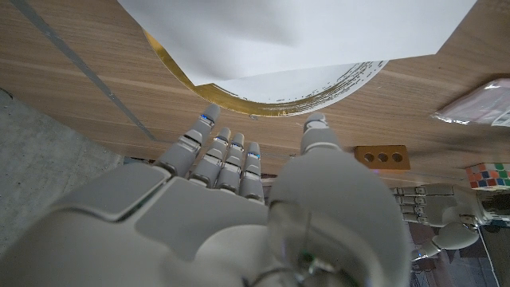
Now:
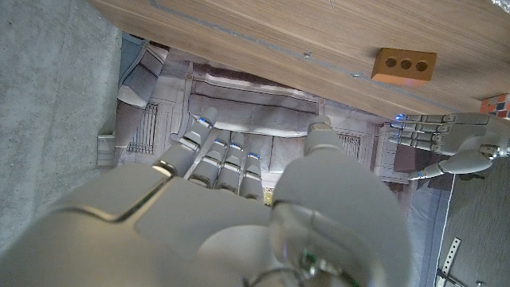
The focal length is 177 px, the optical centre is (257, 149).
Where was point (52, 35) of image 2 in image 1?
[58, 180]
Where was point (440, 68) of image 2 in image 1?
[413, 153]
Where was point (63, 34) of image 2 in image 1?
[68, 176]
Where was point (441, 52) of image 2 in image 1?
[408, 143]
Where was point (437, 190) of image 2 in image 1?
[473, 258]
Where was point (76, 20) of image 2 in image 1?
[84, 160]
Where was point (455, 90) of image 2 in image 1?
[436, 164]
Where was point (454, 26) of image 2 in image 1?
[410, 130]
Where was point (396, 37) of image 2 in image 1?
[365, 139]
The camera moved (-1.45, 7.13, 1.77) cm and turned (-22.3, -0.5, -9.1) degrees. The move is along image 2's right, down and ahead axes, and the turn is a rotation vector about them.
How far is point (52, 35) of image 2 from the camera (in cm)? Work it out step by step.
In image 1: (58, 180)
Lens distortion: small, but non-square pixels can throw off triangulation
Depth ≈ 45.4 cm
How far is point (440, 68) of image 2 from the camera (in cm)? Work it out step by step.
In image 1: (413, 153)
Lens distortion: small, but non-square pixels can throw off triangulation
Depth ≈ 40.0 cm
